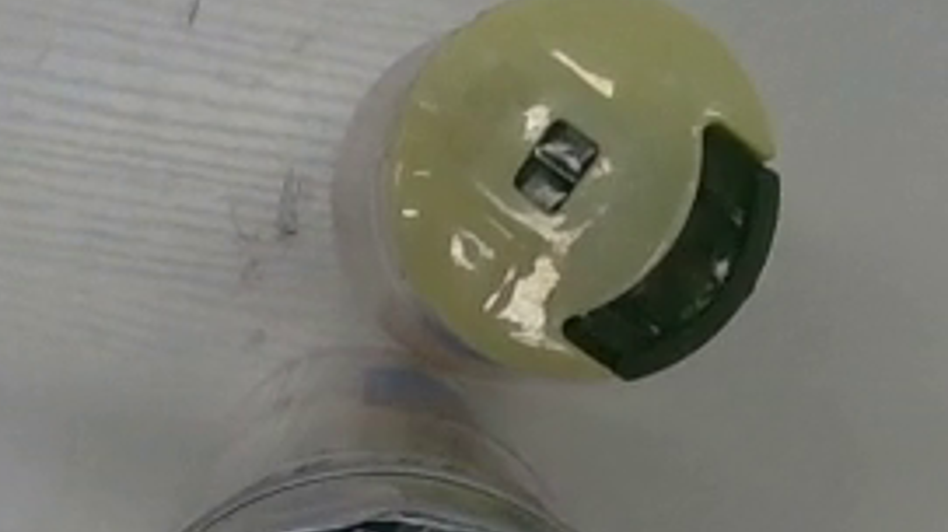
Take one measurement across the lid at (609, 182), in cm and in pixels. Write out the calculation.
True size ~ 4.5 cm
Endpoints: (390, 182), (774, 182)
Apparent size = 774 - 390 = 384 px
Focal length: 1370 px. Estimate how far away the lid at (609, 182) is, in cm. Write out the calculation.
Depth = focal length * true size / apparent size = 1370 * 4.5 / 384 = 16.1 cm
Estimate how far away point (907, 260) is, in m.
0.269
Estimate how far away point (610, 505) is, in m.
0.272
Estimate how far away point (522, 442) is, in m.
0.270
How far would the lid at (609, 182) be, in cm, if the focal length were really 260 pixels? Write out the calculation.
Depth = focal length * true size / apparent size = 260 * 4.5 / 384 = 3.0 cm
